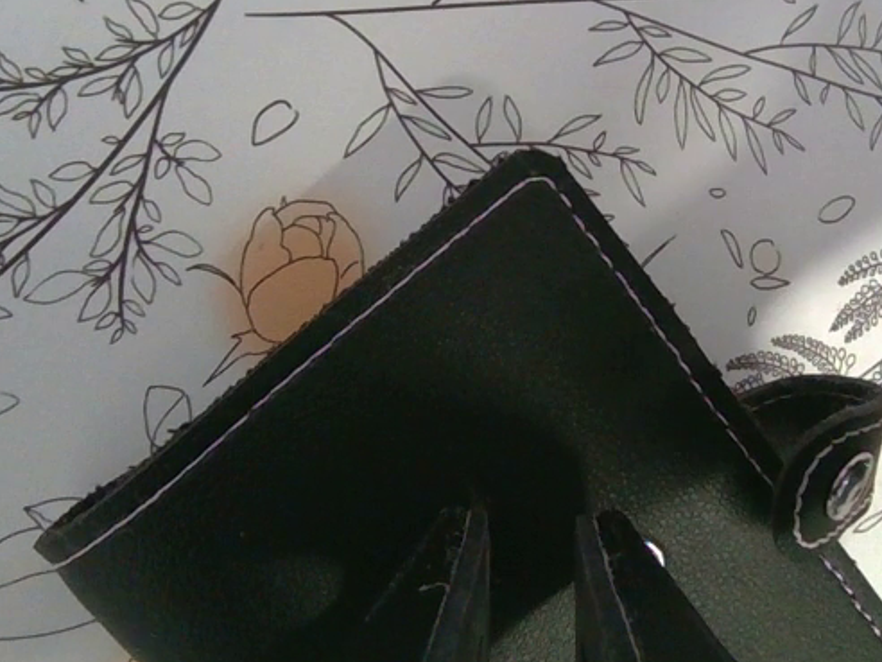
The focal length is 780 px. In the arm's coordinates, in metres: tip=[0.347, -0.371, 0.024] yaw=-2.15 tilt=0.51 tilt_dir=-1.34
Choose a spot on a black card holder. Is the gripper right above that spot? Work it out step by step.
Black card holder: at (497, 384)
Where the gripper would land: (529, 545)
Error right in the image ≈ -0.004 m
Error up in the image ≈ 0.021 m
Image right, in the arm's axes = (cos(yaw), sin(yaw)) = (cos(-2.15), sin(-2.15)) = (-0.547, -0.837)
Image up, in the arm's axes = (-sin(yaw), cos(yaw)) = (0.837, -0.547)
Move = error right · image right + error up · image up = -0.004 · (-0.547, -0.837) + 0.021 · (0.837, -0.547) = (0.020, -0.008) m
Goal = tip + move = (0.347, -0.371) + (0.020, -0.008) = (0.367, -0.379) m
Length of the move = √(0.020² + (-0.008)²) = 0.022 m
Lined up (within 0.02 m)? 0.022 ≥ 0.02, so no
